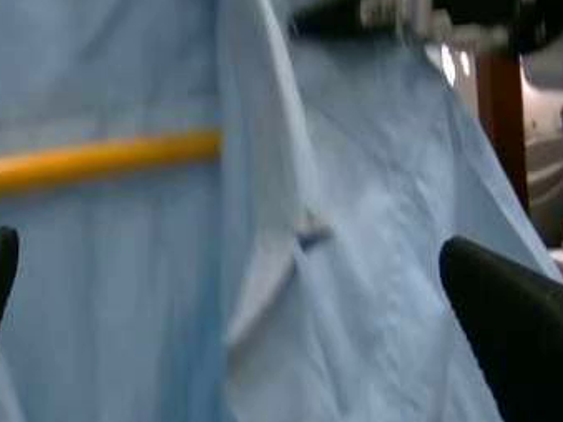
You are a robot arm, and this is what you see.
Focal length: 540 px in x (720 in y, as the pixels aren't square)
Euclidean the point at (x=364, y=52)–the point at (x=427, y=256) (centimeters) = 9.2
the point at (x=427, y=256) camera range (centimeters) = 30.9
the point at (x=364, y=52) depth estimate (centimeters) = 32.2
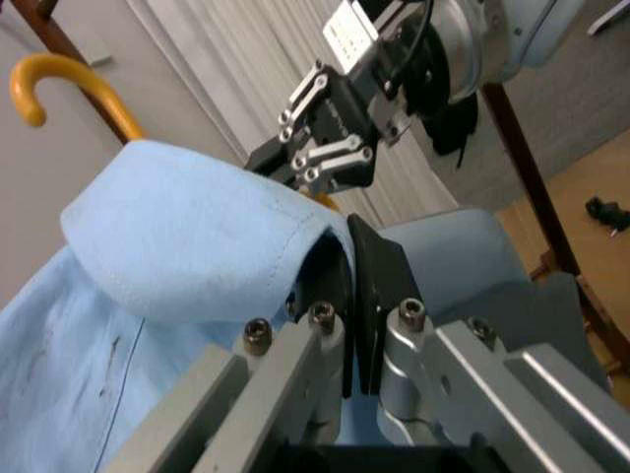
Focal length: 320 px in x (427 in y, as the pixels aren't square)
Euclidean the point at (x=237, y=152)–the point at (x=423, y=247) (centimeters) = 89.4
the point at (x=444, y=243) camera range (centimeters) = 59.1
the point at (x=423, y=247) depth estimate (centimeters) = 59.8
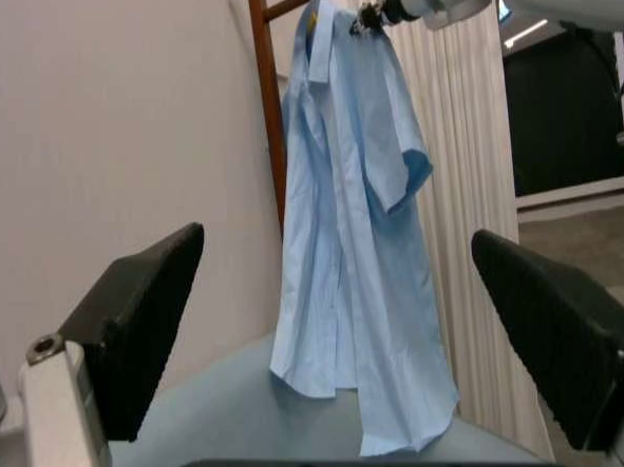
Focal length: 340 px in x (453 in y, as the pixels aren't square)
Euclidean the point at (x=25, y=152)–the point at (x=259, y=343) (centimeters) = 50.3
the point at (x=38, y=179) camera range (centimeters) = 48.0
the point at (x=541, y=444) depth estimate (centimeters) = 106.1
